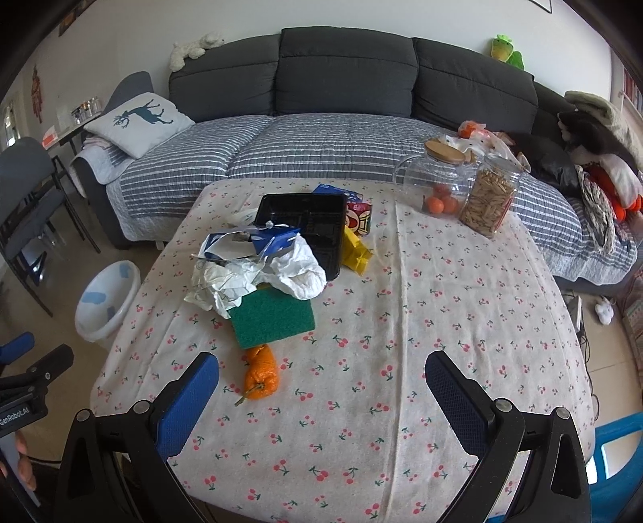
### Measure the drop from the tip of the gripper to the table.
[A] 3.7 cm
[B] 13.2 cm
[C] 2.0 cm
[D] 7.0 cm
[B]

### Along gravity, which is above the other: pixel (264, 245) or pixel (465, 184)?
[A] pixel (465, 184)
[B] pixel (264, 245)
[B]

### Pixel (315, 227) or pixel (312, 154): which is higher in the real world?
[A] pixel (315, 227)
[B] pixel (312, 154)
[A]

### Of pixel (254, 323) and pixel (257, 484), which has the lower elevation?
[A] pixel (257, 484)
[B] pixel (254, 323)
[A]

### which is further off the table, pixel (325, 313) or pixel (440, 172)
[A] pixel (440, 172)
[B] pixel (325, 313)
[A]

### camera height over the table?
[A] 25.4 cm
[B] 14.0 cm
[A]

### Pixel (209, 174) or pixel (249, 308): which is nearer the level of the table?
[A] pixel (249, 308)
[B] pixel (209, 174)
[B]

